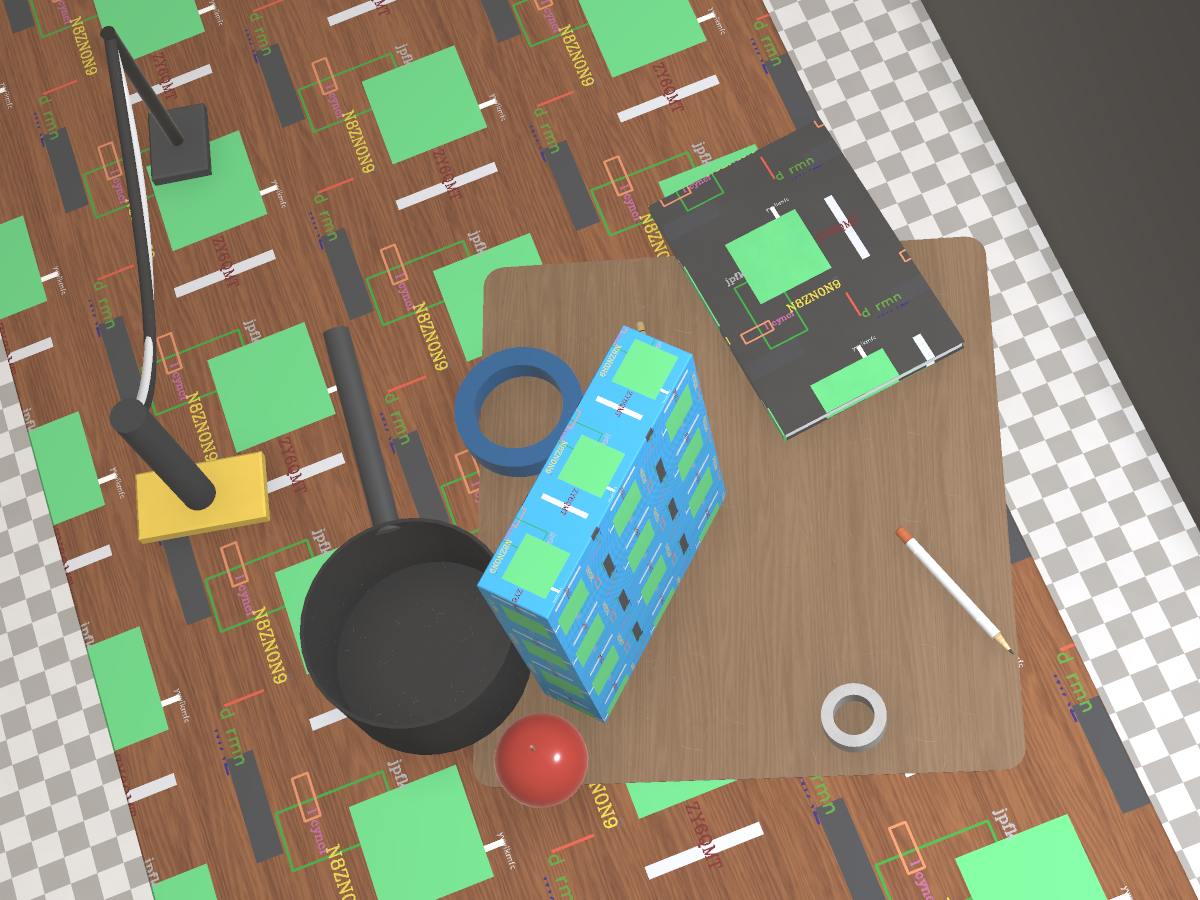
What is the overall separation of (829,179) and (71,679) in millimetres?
1136

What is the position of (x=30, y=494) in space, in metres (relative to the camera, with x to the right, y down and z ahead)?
(-0.688, 0.054, 2.495)

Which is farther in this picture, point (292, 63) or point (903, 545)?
point (292, 63)

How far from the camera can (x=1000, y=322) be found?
94.48 inches

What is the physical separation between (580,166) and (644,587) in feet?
1.447

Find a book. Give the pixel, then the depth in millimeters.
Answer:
[805,279], 1747 millimeters

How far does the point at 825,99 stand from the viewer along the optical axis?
254.3 centimetres

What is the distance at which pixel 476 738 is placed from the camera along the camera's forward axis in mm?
1642

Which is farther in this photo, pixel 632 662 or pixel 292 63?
pixel 292 63

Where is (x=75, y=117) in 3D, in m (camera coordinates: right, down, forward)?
(-0.490, -0.311, 1.932)

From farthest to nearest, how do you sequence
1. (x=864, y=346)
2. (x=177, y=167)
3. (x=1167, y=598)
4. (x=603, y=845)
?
1. (x=1167, y=598)
2. (x=177, y=167)
3. (x=864, y=346)
4. (x=603, y=845)

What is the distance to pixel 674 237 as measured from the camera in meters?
1.779

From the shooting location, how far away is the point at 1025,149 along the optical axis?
2.366 meters

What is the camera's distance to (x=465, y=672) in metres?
1.669

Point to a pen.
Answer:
[952, 587]

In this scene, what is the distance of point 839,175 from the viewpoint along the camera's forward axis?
1.779 meters

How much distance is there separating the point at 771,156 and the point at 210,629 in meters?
0.627

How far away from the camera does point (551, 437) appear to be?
1.714 metres

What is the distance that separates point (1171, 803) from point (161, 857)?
3.552 ft
